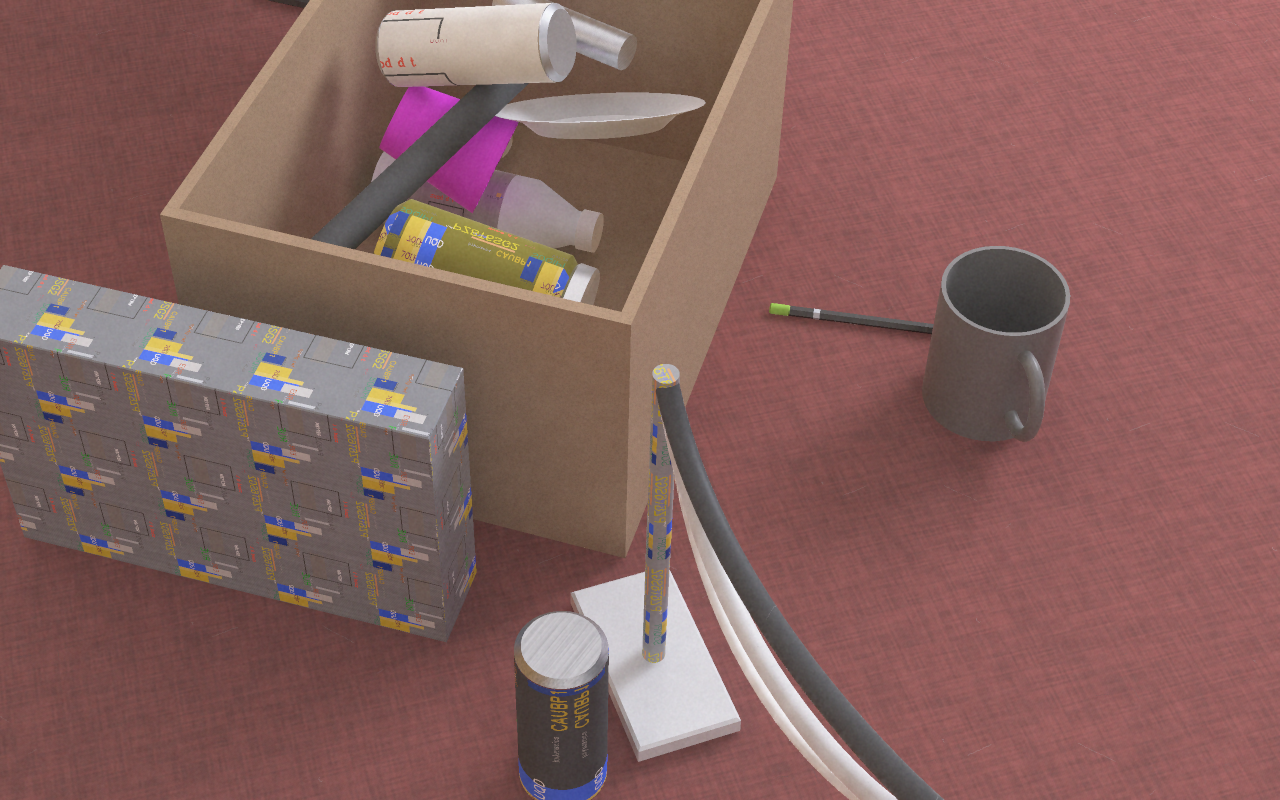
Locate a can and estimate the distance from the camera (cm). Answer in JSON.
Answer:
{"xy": [476, 45], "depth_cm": 135.9}

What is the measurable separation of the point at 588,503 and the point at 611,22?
0.414m

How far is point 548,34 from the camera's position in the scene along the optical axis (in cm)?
134.3

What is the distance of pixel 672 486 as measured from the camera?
1131mm

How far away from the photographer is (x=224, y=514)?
124.2 cm

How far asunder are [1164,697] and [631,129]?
52.0cm

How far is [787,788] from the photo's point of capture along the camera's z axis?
1210mm

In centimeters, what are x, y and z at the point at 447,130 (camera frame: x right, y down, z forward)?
(-13.2, -18.4, 137.2)

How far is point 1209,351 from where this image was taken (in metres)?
1.466

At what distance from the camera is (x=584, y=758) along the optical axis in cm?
115.9

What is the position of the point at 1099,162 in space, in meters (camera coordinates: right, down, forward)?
(0.368, -0.190, 1.605)

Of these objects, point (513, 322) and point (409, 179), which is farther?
point (409, 179)

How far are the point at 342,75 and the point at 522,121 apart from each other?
144mm

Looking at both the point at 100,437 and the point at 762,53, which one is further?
the point at 762,53

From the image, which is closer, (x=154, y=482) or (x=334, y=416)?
(x=334, y=416)

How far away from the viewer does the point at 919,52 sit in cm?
169.6

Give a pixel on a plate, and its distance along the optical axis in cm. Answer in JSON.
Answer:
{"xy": [599, 111], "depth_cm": 148.4}

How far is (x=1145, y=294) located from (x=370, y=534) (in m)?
0.636

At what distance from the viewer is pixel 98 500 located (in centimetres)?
127.0
